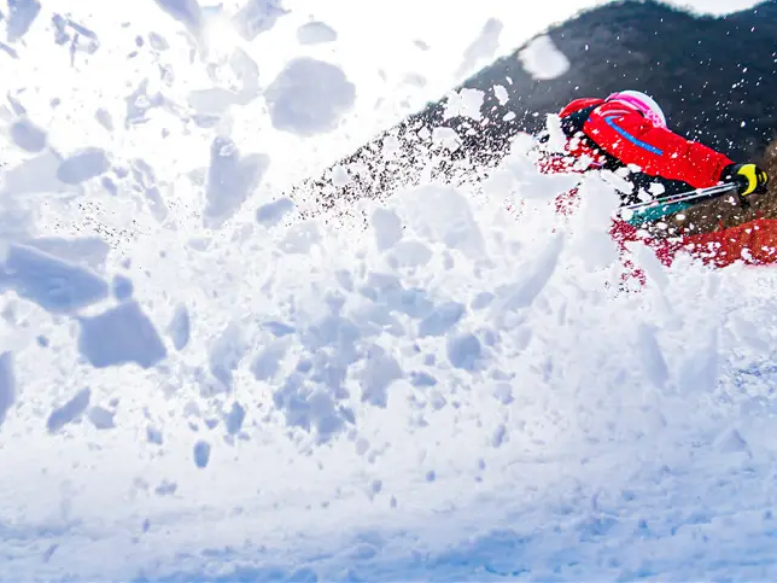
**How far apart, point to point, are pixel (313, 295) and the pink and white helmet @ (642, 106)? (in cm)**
About 164.2cm.

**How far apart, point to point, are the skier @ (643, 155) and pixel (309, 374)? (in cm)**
About 173.6cm.

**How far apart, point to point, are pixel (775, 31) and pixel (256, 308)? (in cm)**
About 240.4cm.

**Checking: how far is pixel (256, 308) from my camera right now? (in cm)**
About 265.4cm.

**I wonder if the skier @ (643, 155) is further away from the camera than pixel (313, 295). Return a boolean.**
True

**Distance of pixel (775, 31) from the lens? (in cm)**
About 290.2cm.

